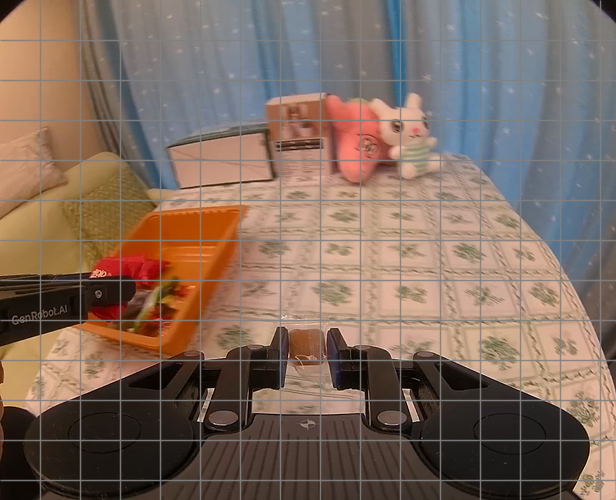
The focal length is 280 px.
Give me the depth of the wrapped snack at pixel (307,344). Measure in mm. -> 128 mm
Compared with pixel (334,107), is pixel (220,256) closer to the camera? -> Yes
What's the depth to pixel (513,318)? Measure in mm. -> 282 mm
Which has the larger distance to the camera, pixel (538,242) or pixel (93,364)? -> Pixel (538,242)
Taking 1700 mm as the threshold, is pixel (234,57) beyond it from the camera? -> No
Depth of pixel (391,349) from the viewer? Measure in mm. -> 286 mm
